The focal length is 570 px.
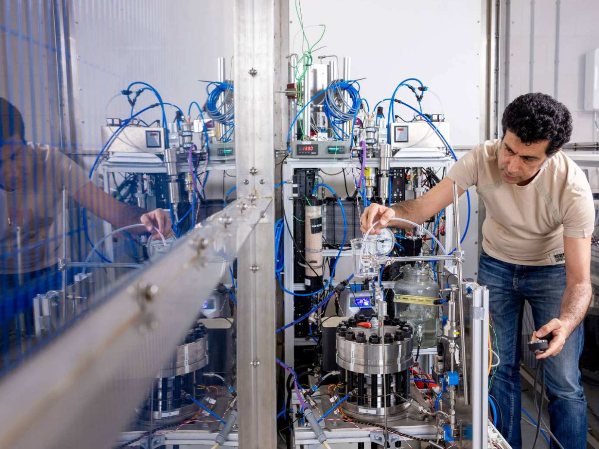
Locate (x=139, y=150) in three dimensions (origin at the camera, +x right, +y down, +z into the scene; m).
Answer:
(-0.15, -0.07, 0.53)

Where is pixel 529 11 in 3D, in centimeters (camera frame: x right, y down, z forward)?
(145, -134, 353)

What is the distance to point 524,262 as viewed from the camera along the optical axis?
7.36 ft

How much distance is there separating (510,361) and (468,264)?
1.56 m

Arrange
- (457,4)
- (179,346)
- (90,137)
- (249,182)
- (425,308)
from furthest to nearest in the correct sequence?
(457,4), (425,308), (249,182), (179,346), (90,137)

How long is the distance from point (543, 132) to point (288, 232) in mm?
1395

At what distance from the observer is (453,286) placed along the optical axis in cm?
178

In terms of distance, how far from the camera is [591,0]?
2924 millimetres

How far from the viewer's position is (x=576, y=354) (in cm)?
216

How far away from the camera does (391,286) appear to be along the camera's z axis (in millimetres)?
2981

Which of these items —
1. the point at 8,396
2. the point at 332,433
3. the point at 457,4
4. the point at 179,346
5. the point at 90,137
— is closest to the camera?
the point at 8,396

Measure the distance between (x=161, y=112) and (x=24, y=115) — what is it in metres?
0.36

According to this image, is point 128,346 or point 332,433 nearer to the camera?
point 128,346

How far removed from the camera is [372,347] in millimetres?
2200

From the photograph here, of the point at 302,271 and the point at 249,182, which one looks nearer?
the point at 249,182

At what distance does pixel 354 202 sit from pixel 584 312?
144cm

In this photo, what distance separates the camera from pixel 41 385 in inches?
10.1

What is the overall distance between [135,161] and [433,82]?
11.5 feet

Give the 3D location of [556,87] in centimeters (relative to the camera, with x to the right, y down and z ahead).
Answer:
(149, -79, 325)

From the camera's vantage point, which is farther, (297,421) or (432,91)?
(432,91)

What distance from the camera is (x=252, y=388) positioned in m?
1.67

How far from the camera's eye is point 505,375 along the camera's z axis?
233 centimetres

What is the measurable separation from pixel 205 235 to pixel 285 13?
3230mm
